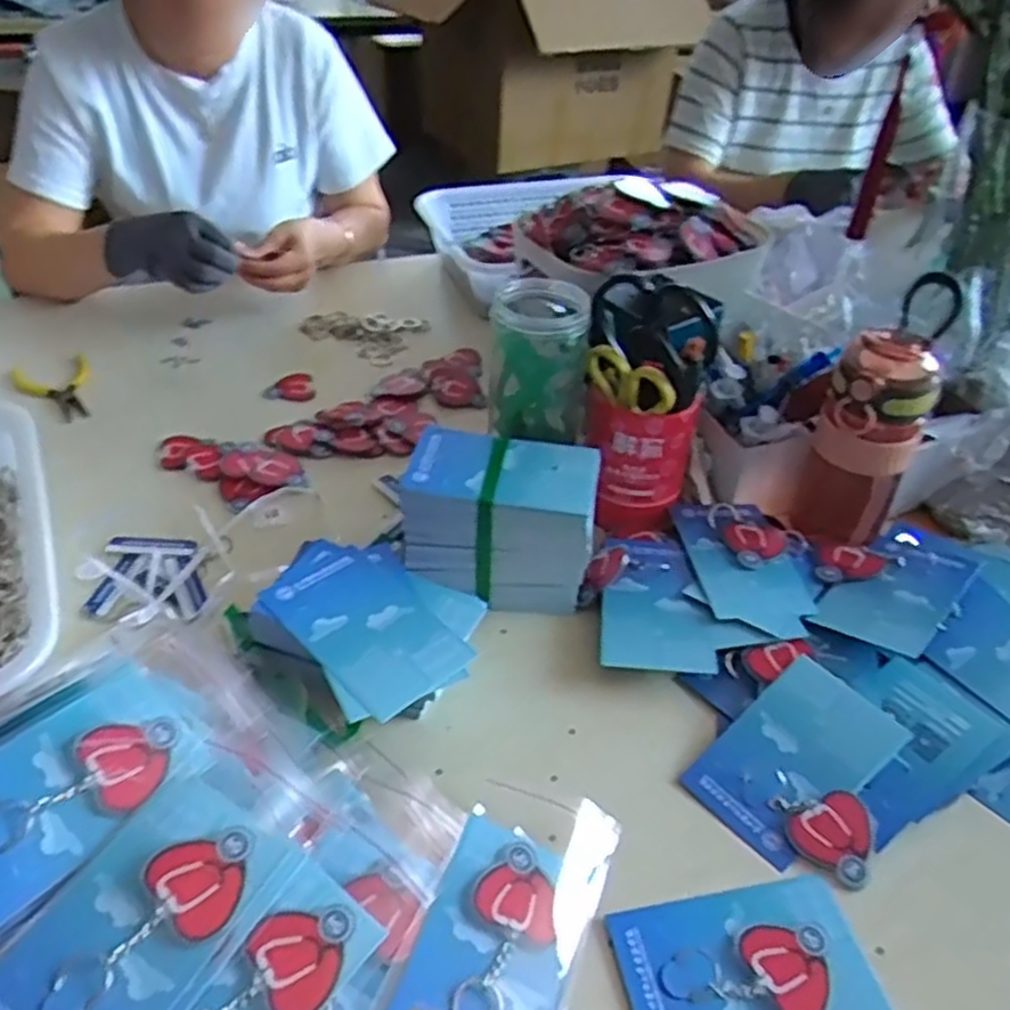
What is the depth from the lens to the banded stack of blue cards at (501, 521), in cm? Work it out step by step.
Edge pixels: (402, 519), (594, 519)
Physical size across the line of sight ≈ 14.5 cm
Size in the image = 594 - 402 = 192 px
Focal length ≈ 830 px
Distance = focal length * physical size / size in the image = 830 * 14.5 / 192 = 62.7 cm
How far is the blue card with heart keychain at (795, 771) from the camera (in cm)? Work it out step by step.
Edge pixels: (706, 749), (863, 885)
Physical size across the line of sight ≈ 13.3 cm
Size in the image = sqrt((863 - 706)^2 + (885 - 749)^2) = 208 px
Distance = focal length * physical size / size in the image = 830 * 13.3 / 208 = 53.1 cm
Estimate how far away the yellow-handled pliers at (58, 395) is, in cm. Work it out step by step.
Edge pixels: (9, 376), (89, 376)
Physical size across the line of sight ≈ 8.1 cm
Size in the image = 89 - 9 = 80 px
Distance = focal length * physical size / size in the image = 830 * 8.1 / 80 = 84.0 cm
